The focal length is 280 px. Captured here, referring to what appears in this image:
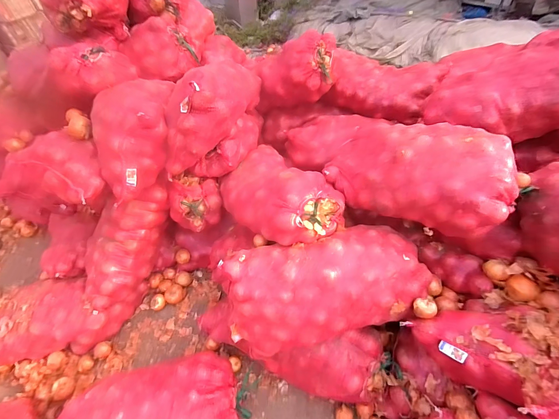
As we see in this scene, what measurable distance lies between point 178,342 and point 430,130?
4.941 ft

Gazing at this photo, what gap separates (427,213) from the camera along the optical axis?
1.007 m

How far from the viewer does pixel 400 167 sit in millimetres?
1035

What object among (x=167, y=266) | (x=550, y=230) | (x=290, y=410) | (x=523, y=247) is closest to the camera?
(x=550, y=230)

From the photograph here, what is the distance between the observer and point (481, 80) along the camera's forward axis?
3.857 feet

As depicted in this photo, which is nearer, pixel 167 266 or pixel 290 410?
pixel 290 410

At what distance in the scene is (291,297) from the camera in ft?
3.241

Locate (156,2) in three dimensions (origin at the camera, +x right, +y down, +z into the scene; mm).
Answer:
(-709, -1196, 1599)

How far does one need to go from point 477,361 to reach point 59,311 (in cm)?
171.0

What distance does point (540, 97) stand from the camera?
3.374ft

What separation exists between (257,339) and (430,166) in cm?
89.3

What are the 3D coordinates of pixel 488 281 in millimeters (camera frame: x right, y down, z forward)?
(797, 275, 1057)

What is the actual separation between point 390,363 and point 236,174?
1.105 metres

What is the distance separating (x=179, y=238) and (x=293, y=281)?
0.891 m

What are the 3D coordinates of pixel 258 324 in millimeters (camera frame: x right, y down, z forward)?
(-79, 426, 1033)

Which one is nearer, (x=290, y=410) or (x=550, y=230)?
(x=550, y=230)

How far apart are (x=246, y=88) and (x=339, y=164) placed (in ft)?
2.287

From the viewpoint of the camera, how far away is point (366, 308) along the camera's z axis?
3.328ft

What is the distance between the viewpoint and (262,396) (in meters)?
1.254

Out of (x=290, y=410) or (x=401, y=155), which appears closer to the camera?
(x=401, y=155)

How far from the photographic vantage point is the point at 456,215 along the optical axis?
3.090ft

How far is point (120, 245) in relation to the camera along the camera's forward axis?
136.5 centimetres

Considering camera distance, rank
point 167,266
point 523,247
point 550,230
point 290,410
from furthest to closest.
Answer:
1. point 167,266
2. point 290,410
3. point 523,247
4. point 550,230
